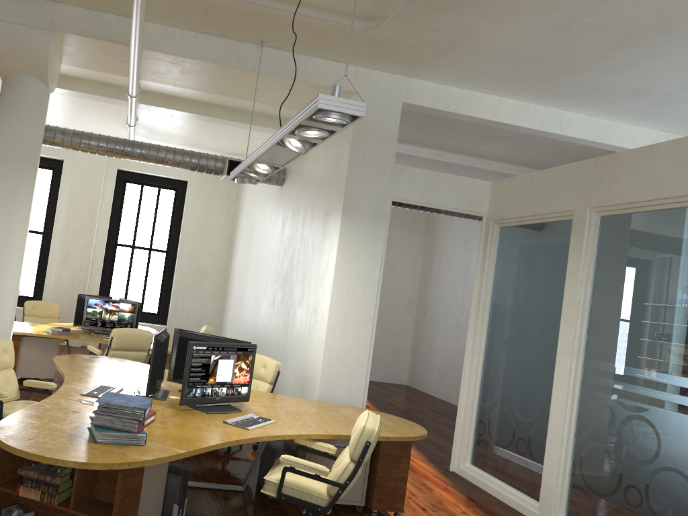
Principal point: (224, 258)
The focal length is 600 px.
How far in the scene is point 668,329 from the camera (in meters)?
4.59

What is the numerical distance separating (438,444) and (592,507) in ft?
10.6

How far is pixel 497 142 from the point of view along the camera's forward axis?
890 centimetres

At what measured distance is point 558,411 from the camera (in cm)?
547

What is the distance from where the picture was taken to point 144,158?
917 cm

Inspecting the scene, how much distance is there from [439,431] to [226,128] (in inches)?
236

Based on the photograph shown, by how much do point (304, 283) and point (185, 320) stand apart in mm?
6056

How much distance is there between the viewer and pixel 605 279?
5.26 m

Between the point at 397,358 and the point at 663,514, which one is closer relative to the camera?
the point at 663,514

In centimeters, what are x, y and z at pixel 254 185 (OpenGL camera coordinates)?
(58, 144, -1187)

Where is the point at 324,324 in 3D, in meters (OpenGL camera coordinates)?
(1.12, -0.75, -6.74)

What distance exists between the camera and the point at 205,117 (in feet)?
30.5

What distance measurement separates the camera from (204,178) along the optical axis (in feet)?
44.1

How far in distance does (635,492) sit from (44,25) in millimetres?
6805

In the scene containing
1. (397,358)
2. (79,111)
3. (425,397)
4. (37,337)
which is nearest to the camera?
(37,337)

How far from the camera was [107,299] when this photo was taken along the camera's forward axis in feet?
30.0

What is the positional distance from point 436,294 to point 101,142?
27.6 feet

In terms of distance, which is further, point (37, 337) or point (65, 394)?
point (37, 337)

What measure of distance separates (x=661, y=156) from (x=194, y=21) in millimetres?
4406

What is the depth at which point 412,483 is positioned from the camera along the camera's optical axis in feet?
20.4

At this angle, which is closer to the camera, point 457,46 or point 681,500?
point 681,500

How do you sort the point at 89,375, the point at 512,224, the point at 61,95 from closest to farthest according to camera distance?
1. the point at 89,375
2. the point at 512,224
3. the point at 61,95

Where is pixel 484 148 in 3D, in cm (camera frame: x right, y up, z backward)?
(404, 171, -928)
